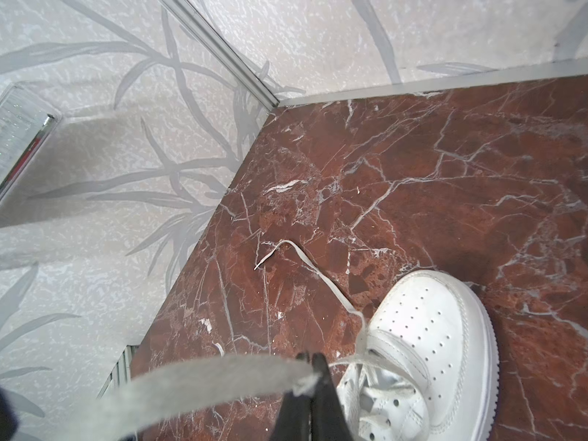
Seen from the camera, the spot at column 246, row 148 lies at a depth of 722 mm.
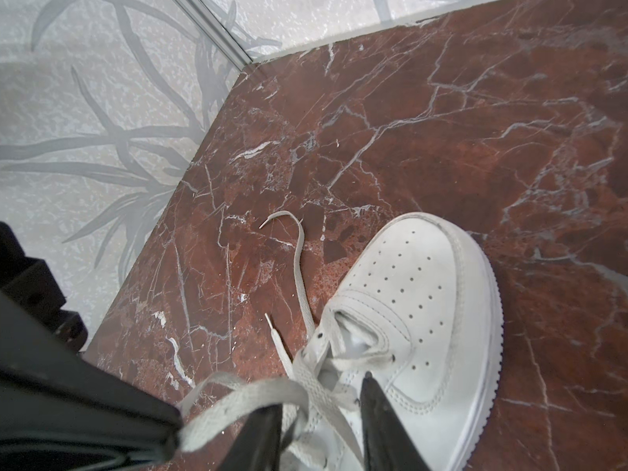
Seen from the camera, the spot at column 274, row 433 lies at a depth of 77 mm.
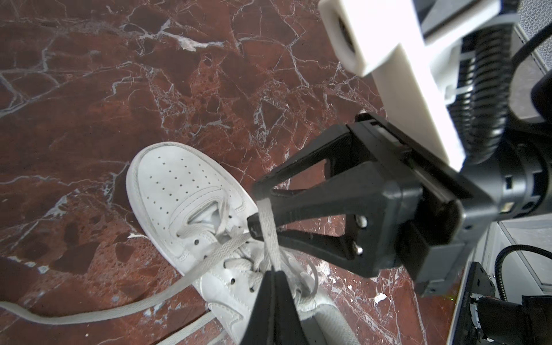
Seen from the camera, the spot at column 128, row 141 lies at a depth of 211 mm.
